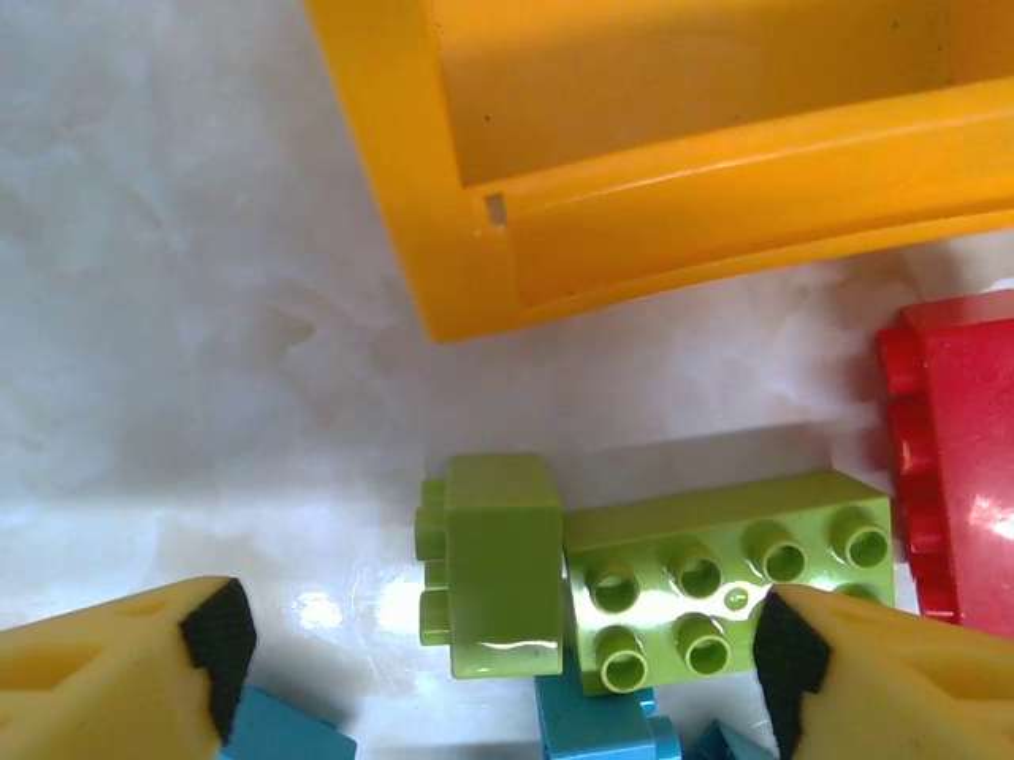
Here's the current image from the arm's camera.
Query: Length of the small lime brick at <499, 562>? [millimetres]
Result: 41 mm
Query: The long lime brick at <729, 578> from the red brick at <951, 459>, distance? [millimetres]
Result: 44 mm
Query: Depth reading at the red brick at <951, 459>? [millimetres]
Result: 110 mm
